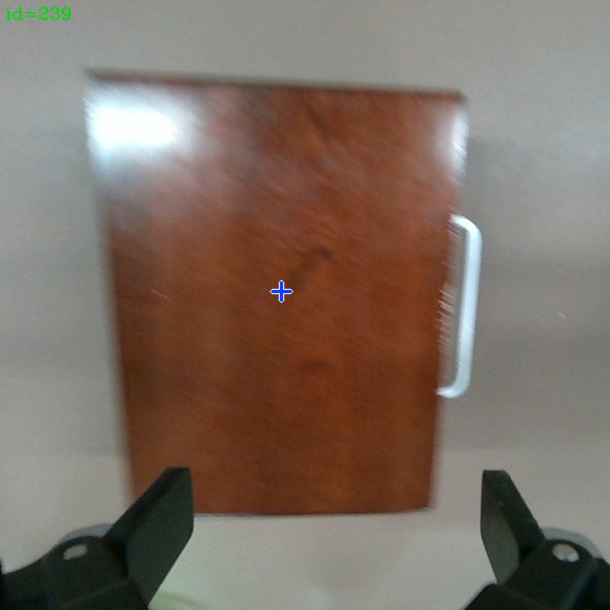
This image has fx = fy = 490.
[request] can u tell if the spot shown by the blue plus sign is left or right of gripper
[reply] left
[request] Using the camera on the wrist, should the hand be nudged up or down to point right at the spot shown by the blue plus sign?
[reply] up
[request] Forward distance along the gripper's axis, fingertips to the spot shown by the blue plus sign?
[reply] 21.2 cm
